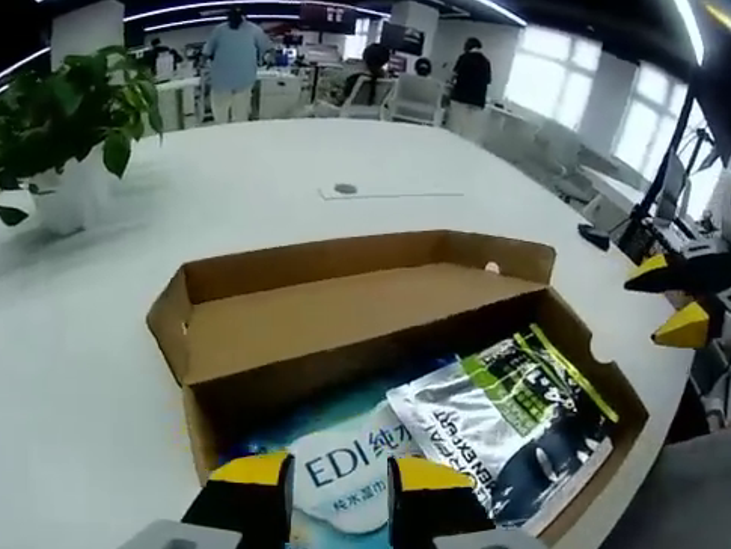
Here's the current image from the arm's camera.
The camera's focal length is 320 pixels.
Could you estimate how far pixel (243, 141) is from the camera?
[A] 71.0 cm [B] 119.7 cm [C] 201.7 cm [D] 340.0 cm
A
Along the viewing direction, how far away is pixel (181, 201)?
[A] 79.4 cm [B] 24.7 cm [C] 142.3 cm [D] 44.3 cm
D
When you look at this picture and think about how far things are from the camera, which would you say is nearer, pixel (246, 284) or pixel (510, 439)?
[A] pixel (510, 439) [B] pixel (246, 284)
A
